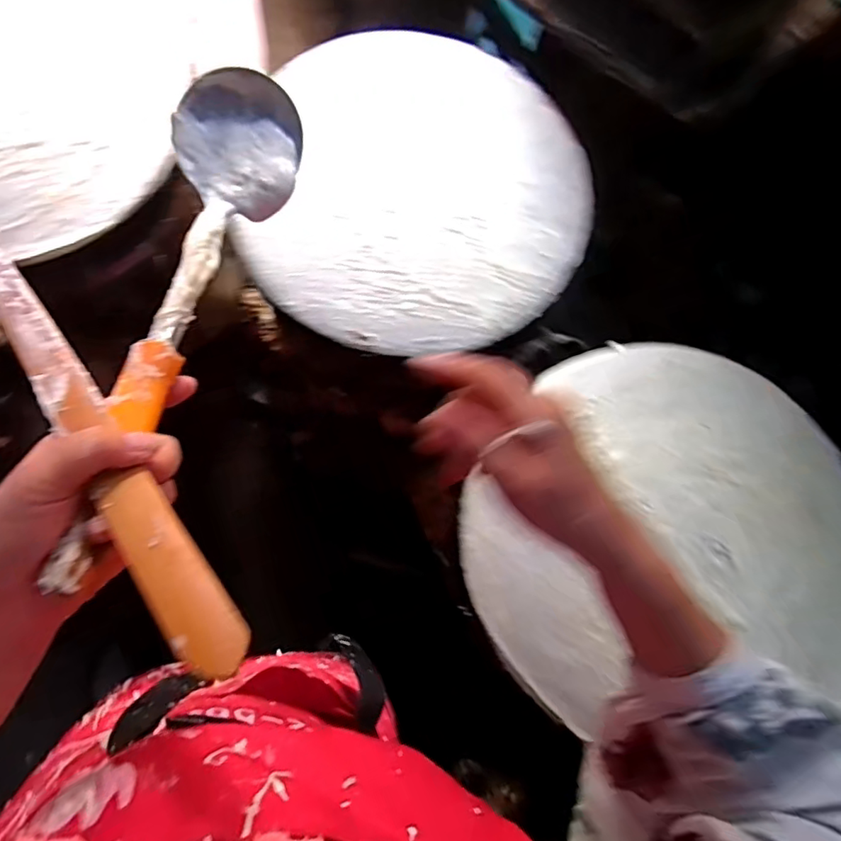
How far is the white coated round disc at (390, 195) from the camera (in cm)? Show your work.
Edge pixels: (233, 222), (593, 222)
Physical size ~ 37.1 cm
Size in the image = 593 - 233 = 360 px
Focal length ~ 570 px
Distance from the camera = focal length * physical size / size in the image = 570 * 37.1 / 360 = 58.7 cm
